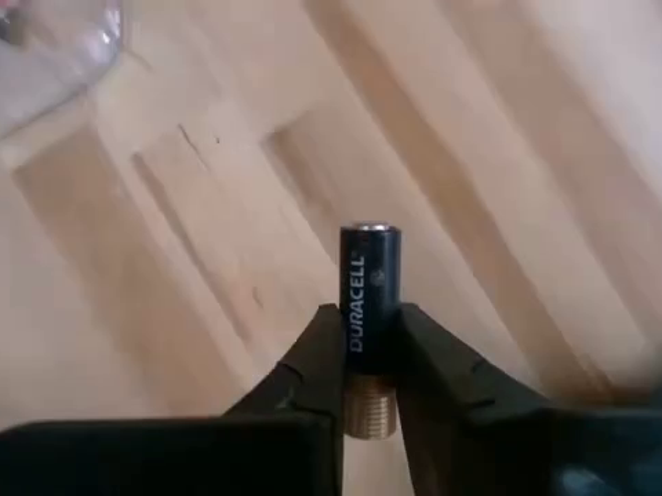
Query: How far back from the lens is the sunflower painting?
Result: I don't see a sunflower painting.
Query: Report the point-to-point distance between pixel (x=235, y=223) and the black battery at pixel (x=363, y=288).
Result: 89 millimetres
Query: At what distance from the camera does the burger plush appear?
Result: I can't spot any burger plush.
